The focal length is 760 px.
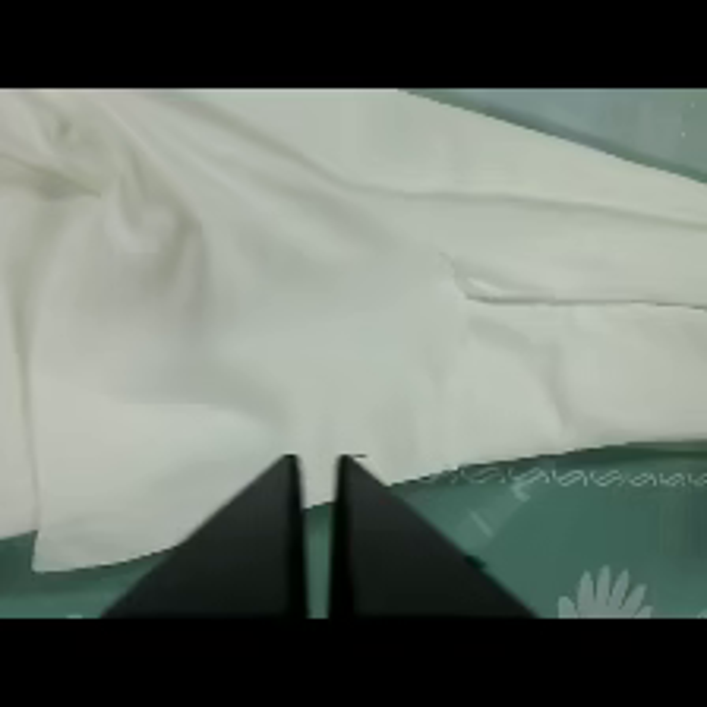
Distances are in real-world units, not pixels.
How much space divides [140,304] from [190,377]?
0.107ft

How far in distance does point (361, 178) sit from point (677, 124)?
228 millimetres

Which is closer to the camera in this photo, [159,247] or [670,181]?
[159,247]

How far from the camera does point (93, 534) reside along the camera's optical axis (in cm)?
26.5

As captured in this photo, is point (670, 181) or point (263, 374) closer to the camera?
point (263, 374)

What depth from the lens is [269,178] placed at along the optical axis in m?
0.289

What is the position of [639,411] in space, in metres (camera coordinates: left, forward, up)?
(-0.180, 0.442, -0.027)

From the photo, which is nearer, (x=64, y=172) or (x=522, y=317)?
(x=64, y=172)

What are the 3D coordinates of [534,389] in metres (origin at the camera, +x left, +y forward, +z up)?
(-0.105, 0.388, -0.012)

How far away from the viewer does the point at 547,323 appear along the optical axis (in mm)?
390

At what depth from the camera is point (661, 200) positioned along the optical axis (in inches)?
17.01

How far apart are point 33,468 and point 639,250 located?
338mm

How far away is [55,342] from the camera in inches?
9.87

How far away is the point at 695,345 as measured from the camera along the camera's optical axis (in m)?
0.469

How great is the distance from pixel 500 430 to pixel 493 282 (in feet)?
0.242

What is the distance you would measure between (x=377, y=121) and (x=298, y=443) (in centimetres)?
13.7

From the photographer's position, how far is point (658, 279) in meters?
0.439

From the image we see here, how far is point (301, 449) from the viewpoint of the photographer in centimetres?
30.9

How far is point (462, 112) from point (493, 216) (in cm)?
5.0

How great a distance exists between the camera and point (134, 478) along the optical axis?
0.886 ft

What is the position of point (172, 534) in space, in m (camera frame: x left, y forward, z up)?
(0.058, 0.280, -0.063)
